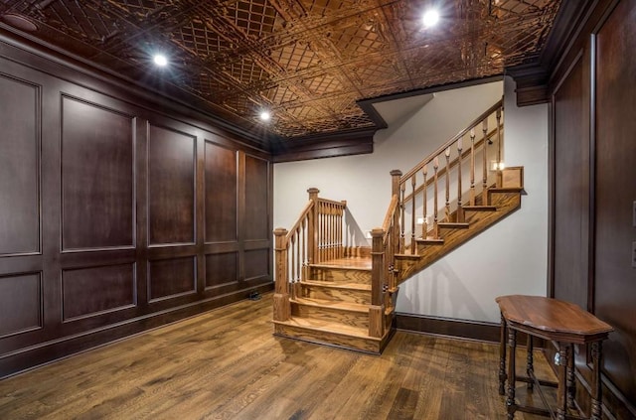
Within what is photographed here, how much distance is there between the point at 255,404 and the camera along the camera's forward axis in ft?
6.77

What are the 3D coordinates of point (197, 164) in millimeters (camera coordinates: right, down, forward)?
(-1655, -626, 4094)

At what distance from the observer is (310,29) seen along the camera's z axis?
2.37 metres

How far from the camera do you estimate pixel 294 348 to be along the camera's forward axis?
119 inches

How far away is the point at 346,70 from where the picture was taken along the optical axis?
3016 millimetres

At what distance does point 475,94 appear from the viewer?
4188 mm

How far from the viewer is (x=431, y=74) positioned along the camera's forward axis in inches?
122

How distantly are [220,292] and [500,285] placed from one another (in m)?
3.63

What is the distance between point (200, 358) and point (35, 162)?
2229 millimetres

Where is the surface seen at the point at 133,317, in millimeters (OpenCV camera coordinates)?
(-2026, 1180, 3283)

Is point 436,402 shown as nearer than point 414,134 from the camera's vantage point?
Yes

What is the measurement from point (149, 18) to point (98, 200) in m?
1.80

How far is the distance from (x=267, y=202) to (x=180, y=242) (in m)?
2.06

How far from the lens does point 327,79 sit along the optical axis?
10.6 feet

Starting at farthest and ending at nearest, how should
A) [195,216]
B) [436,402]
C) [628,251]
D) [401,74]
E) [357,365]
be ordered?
[195,216], [401,74], [357,365], [436,402], [628,251]

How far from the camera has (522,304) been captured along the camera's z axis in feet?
6.35

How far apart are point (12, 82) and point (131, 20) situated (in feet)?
3.77

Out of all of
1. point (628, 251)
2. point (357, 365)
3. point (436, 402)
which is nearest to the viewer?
point (628, 251)

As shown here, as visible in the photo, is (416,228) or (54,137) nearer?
(54,137)

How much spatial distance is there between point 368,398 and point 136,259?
9.10 ft

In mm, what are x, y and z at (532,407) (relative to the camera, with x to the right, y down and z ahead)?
(1341, 1239, 1871)

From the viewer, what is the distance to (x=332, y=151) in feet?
17.1

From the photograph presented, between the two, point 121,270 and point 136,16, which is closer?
point 136,16
